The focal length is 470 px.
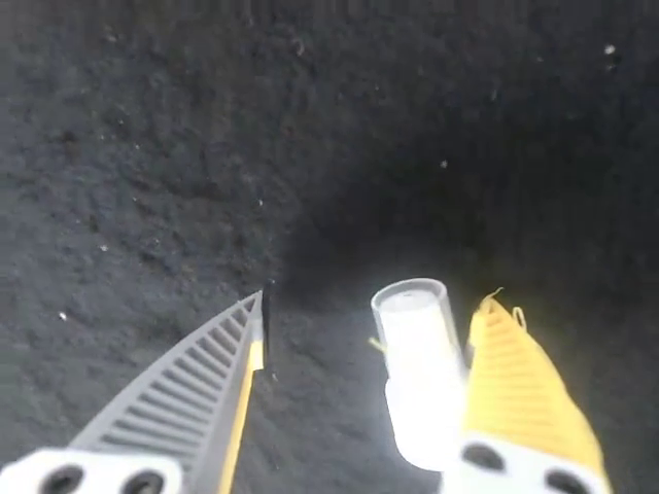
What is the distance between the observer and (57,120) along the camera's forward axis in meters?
0.138

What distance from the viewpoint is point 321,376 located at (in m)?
0.145

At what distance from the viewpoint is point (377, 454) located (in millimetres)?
149

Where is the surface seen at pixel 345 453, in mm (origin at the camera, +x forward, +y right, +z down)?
(151, 9, 68)

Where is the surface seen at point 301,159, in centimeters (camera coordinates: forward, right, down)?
(12.6, -0.4, -2.2)

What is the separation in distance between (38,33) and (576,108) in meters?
0.143

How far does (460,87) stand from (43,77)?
11.6 centimetres

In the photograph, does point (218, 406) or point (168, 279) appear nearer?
point (218, 406)

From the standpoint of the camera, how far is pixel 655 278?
0.118 meters

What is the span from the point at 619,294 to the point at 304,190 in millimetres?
86

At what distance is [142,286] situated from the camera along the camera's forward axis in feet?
0.489

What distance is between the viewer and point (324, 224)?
13.1 centimetres

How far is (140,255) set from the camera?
146mm

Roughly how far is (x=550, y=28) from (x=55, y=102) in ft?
0.435

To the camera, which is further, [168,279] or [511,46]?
[168,279]

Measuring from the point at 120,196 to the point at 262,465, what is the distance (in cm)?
10.0

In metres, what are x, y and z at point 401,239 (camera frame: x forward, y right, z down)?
(0.128, 0.023, -0.001)

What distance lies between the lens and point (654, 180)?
11.1 centimetres

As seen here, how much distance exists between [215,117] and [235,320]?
5.5 cm

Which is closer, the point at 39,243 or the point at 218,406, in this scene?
the point at 218,406

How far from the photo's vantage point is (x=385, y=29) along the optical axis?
113mm
